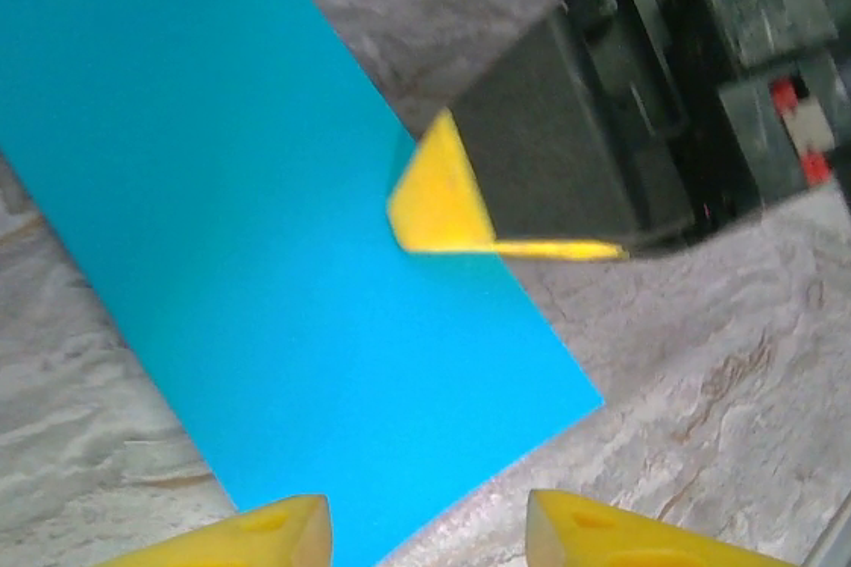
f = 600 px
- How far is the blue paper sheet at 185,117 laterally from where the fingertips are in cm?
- About 7.0 cm to the left.
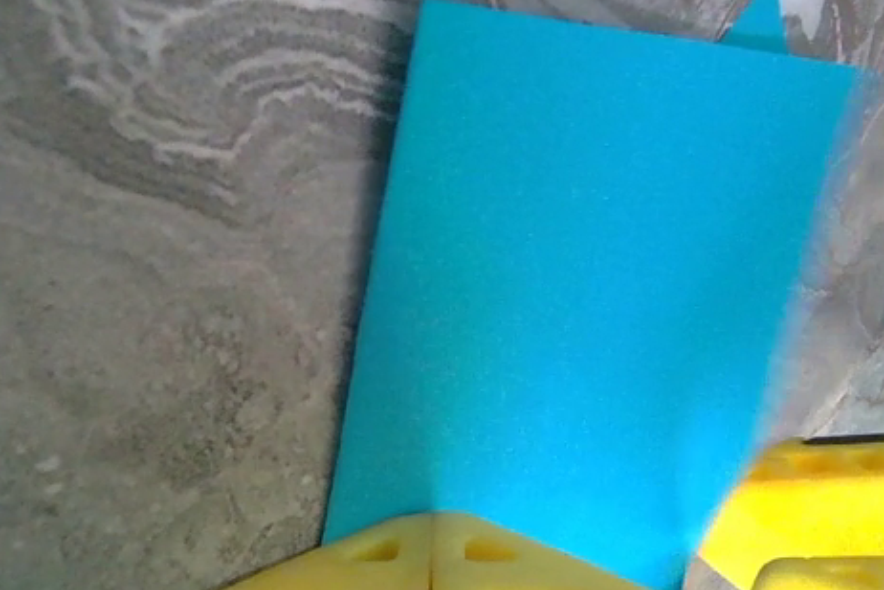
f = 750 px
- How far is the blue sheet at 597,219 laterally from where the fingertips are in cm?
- About 2.1 cm to the right.
